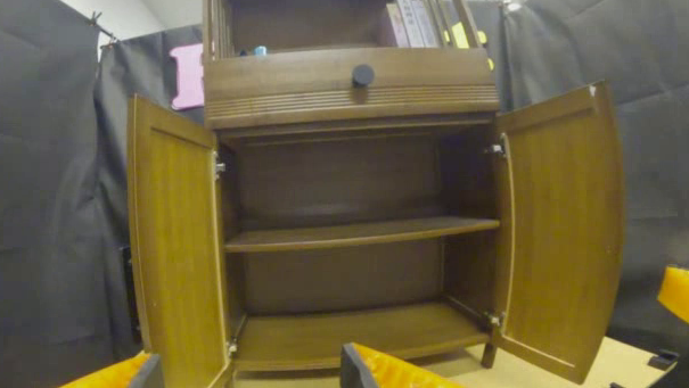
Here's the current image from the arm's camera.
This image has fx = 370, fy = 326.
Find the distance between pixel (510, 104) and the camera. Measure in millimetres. 1130 mm
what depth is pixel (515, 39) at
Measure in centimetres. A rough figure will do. 115 cm
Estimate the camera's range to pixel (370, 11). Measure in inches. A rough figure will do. 30 in
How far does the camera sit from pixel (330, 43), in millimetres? 747 mm
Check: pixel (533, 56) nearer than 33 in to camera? no
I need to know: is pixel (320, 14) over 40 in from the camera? no
